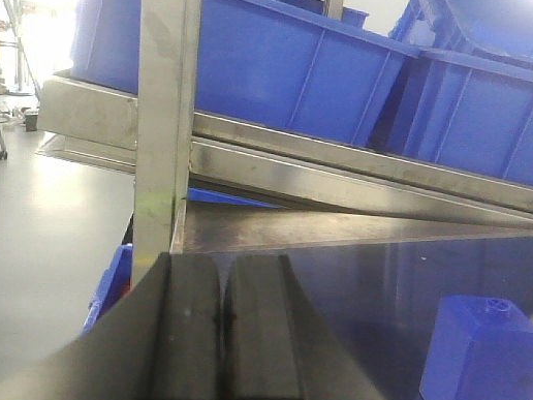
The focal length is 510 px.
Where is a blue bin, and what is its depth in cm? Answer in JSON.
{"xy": [473, 114], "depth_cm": 67.8}
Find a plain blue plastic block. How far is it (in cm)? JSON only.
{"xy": [487, 360], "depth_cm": 27.6}
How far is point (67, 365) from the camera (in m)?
0.073
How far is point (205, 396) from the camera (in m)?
0.073
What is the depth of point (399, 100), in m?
0.757
